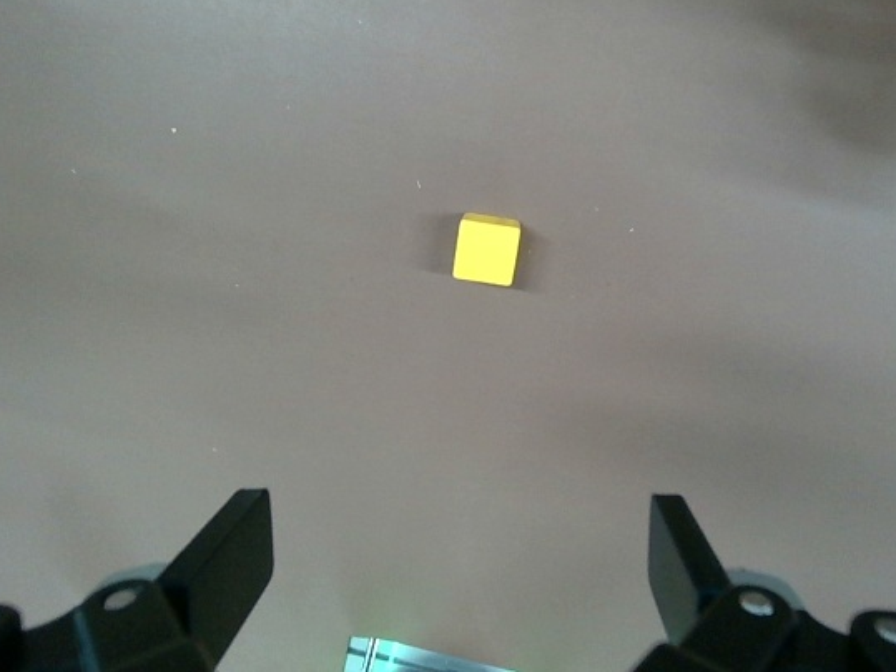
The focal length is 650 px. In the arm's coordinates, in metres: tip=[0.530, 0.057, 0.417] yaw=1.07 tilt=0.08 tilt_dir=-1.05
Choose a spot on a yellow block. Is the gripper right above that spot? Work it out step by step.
Yellow block: pixel (489, 240)
Going straight down, the gripper lands at: (511, 264)
Offset right in the picture ~ -0.018 m
Offset up in the picture ~ 0.020 m
Picture right, in the arm's axes = (cos(yaw), sin(yaw)) = (cos(1.07), sin(1.07)) = (0.480, 0.877)
Picture up, in the arm's axes = (-sin(yaw), cos(yaw)) = (-0.877, 0.480)
Move = offset right * picture right + offset up * picture up = -0.018 * (0.480, 0.877) + 0.020 * (-0.877, 0.480) = (-0.026, -0.006) m
Goal = tip + move = (0.530, 0.057) + (-0.026, -0.006) = (0.504, 0.051) m
Distance to move = sqrt((-0.026)**2 + (-0.006)**2) = 0.027 m
Lined up (within 0.02 m)? 0.027 >= 0.02, so no
